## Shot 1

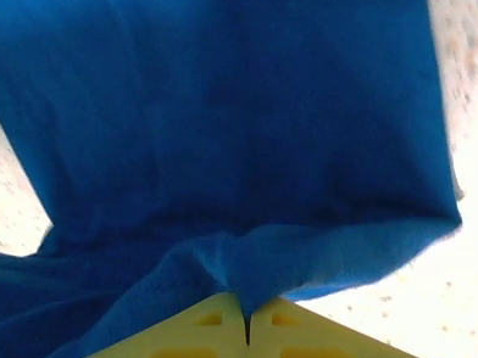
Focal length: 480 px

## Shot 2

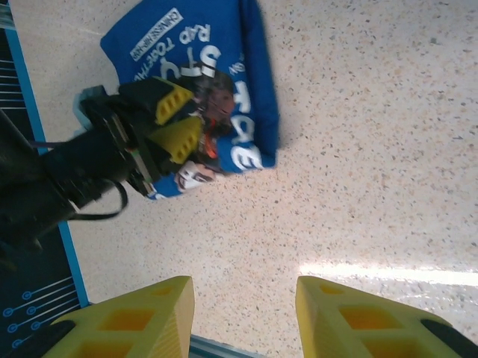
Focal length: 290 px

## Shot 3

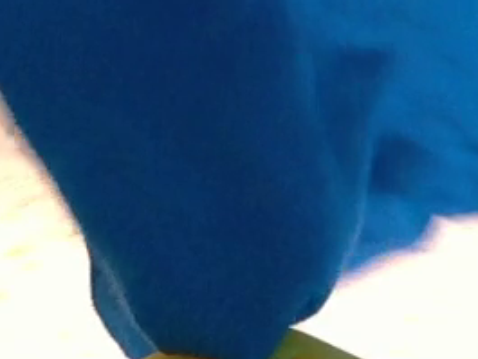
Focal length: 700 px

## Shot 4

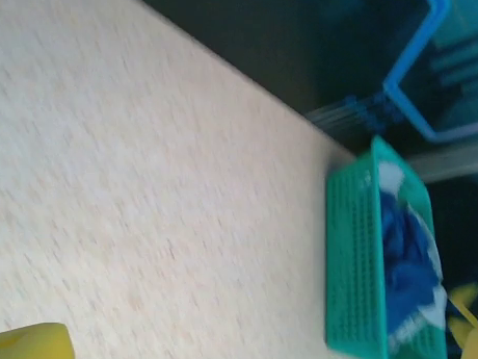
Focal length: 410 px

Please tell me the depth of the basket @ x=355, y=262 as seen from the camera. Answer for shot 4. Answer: 57 centimeters
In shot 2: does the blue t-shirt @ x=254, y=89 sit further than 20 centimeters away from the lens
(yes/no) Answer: yes
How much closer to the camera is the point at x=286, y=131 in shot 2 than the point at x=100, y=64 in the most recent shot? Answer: 12 centimeters
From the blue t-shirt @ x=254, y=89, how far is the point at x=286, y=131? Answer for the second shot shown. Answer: 5 centimeters
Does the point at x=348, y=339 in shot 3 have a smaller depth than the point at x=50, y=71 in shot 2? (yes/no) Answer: yes
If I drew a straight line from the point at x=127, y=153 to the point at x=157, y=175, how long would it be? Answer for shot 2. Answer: 4 centimeters
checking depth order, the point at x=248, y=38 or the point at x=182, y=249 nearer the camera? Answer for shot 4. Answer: the point at x=182, y=249
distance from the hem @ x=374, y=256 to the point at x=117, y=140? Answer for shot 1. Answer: 13 centimeters
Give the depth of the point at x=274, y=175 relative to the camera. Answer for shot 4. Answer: 57 centimeters
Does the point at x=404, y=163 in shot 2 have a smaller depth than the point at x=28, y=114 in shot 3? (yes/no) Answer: no
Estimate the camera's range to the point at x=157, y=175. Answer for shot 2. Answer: 28 centimeters
